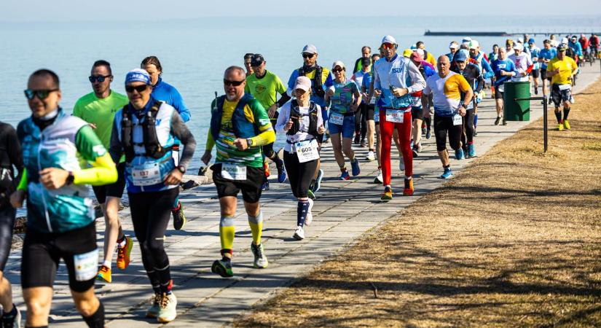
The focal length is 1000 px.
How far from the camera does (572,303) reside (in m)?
7.79

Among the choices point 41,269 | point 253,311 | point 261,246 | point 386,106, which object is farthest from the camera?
point 386,106

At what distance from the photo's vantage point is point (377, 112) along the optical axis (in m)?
16.4

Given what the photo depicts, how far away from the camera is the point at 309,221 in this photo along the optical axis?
11.4 metres

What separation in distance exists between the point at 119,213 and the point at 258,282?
15.8 ft

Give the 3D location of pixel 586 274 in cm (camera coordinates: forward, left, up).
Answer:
(870, -249, -96)

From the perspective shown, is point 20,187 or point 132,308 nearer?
point 20,187

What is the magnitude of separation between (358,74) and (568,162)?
4.12 meters

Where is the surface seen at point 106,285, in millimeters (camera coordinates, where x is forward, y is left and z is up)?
(8781, 1703, -1066)

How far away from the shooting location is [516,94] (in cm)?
1977

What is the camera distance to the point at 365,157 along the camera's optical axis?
1878 cm

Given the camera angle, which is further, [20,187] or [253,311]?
[253,311]

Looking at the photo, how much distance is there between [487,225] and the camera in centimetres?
1116

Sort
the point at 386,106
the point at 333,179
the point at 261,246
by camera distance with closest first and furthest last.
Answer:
the point at 261,246
the point at 386,106
the point at 333,179

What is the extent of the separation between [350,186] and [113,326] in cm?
788

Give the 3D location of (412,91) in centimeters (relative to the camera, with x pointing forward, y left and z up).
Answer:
(1316, -148, 95)

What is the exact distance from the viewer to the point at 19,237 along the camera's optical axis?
12.0 m

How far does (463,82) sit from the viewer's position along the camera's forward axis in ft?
52.2

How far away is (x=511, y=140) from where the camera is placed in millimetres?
20438

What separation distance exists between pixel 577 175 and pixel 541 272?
23.6ft

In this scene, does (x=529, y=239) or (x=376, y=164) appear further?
(x=376, y=164)

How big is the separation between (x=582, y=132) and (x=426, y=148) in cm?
445

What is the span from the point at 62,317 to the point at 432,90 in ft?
31.2
